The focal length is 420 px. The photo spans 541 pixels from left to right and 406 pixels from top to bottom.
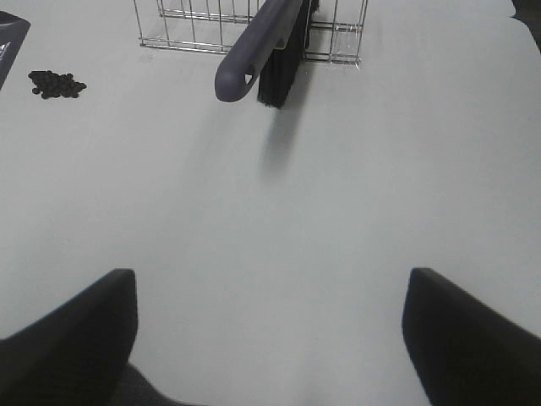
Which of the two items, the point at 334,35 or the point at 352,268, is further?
the point at 334,35

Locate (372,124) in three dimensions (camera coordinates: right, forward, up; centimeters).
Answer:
(11.6, 48.2, 7.2)

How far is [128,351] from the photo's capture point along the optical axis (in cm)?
11.2

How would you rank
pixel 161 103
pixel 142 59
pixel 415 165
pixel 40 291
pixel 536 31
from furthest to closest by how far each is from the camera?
1. pixel 536 31
2. pixel 142 59
3. pixel 161 103
4. pixel 415 165
5. pixel 40 291

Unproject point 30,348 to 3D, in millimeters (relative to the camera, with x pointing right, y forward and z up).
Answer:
(-43, 76, -29)

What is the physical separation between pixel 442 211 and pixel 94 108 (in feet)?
1.283

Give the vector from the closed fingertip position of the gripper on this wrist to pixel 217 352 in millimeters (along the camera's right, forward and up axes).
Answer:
(-40, 200, -92)

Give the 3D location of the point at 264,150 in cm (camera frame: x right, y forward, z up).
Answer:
(-0.7, 45.3, 4.1)

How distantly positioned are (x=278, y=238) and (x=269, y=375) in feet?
0.382

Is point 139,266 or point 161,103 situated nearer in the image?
point 139,266

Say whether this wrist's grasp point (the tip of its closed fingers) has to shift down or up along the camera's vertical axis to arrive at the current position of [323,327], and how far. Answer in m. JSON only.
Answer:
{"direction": "down", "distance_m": 0.078}

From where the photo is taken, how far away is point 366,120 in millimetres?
486

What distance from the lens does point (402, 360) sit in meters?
0.320

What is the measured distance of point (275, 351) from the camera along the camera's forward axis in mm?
322

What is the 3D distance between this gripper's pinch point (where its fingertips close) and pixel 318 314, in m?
0.234

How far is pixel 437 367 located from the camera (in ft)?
0.335

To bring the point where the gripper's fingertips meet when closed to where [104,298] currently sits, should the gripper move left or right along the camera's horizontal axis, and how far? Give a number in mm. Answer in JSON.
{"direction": "left", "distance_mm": 38}

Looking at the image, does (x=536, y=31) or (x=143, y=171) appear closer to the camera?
(x=143, y=171)

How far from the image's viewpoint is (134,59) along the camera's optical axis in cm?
54.7

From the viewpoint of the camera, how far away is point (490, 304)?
35.0 cm

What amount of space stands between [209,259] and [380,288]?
148 millimetres

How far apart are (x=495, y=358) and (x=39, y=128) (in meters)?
0.493

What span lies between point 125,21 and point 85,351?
0.603 m

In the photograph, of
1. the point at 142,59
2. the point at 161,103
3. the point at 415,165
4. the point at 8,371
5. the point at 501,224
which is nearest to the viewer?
the point at 8,371

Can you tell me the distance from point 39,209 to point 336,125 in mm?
315

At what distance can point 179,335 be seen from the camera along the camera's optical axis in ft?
1.075

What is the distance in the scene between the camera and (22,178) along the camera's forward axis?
419mm
